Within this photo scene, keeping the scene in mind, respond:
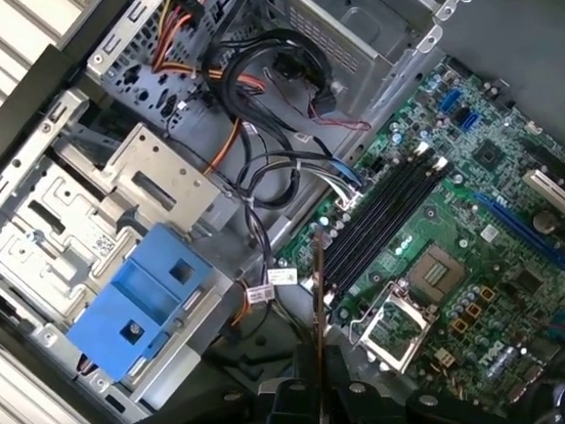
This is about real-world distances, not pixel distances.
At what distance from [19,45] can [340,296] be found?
1.261ft

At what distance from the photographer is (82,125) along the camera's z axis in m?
0.230

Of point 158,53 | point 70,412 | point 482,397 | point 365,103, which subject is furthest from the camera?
point 70,412

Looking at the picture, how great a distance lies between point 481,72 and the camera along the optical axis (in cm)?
34.8

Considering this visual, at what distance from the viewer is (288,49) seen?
275 mm

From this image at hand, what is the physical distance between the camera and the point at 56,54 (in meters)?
0.210

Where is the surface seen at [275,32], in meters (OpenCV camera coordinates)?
(-0.005, -0.123, 0.279)

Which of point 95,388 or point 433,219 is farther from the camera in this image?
point 433,219

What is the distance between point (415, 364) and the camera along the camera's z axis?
0.357 m

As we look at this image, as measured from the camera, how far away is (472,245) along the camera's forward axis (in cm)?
35.7

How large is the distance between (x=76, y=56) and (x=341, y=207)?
0.216 meters

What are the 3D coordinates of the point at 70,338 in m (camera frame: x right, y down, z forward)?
(-0.115, 0.068, 0.213)

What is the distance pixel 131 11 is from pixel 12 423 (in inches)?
15.64

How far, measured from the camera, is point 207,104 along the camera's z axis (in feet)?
1.228

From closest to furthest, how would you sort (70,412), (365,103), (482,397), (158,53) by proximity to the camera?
(158,53) → (365,103) → (482,397) → (70,412)

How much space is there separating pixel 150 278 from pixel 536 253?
12.83 inches

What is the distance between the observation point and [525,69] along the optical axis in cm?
31.0

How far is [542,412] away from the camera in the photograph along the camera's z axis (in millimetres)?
284

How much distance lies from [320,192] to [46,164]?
0.220m

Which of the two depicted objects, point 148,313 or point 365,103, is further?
point 365,103

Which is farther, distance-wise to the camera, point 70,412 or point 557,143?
point 70,412

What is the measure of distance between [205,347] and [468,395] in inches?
10.13

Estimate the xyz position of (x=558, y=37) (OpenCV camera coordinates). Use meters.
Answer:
(0.179, -0.113, 0.266)
